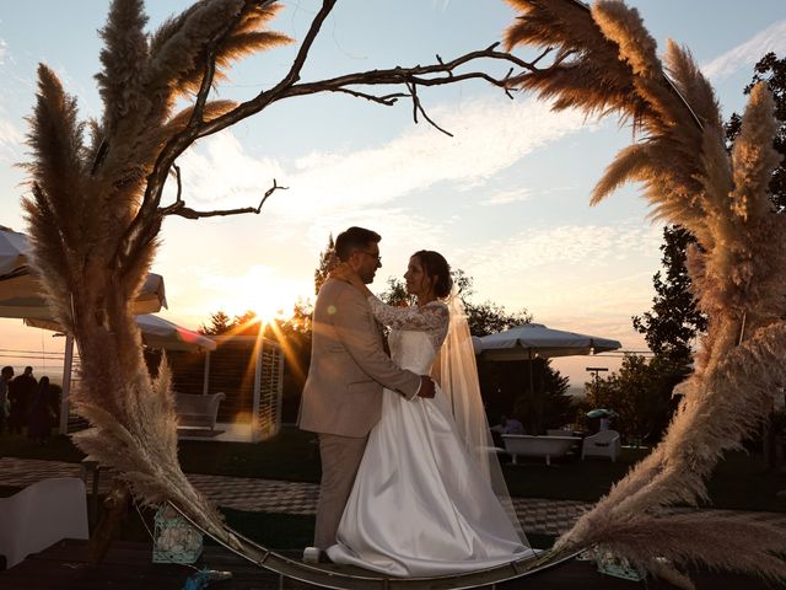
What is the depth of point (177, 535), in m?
3.842
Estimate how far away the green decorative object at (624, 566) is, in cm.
374.8
